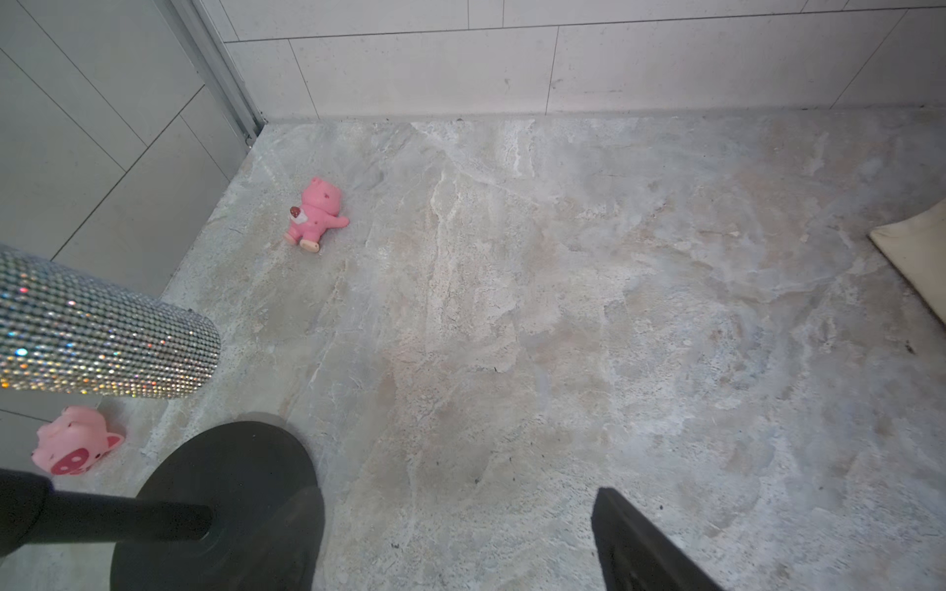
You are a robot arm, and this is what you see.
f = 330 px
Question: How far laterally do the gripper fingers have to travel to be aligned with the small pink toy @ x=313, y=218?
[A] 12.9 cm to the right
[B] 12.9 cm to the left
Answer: [B]

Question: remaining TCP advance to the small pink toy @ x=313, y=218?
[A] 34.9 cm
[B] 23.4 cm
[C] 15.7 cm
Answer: [B]

